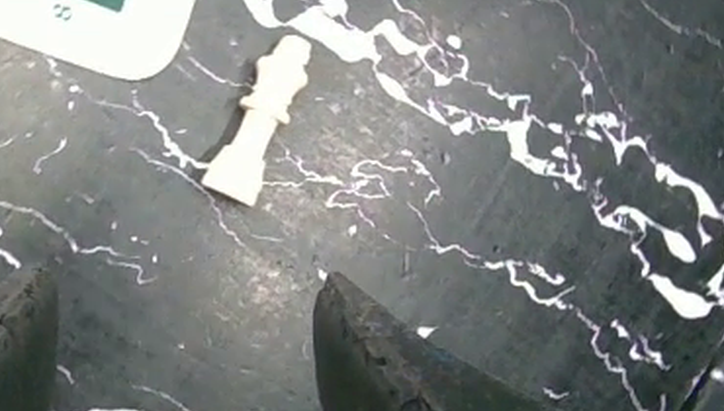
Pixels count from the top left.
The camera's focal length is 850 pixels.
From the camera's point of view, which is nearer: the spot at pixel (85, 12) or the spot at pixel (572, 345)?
The spot at pixel (85, 12)

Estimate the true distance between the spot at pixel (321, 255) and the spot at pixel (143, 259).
5.9 centimeters

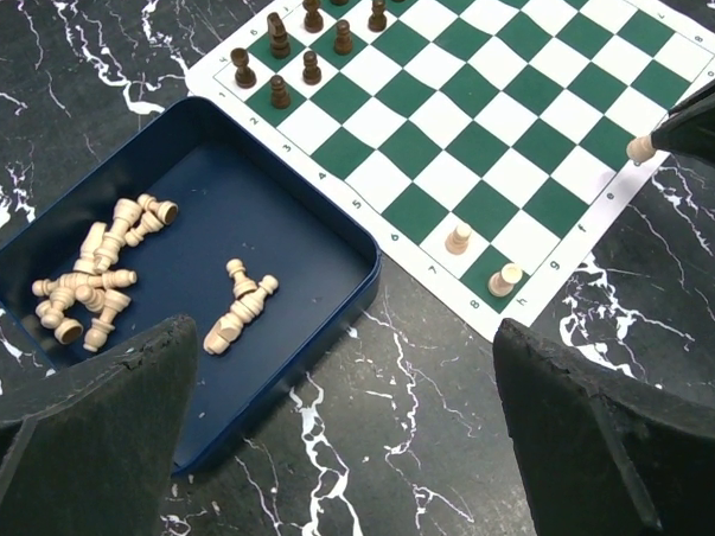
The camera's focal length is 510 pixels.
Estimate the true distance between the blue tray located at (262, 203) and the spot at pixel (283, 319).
9.0 centimeters

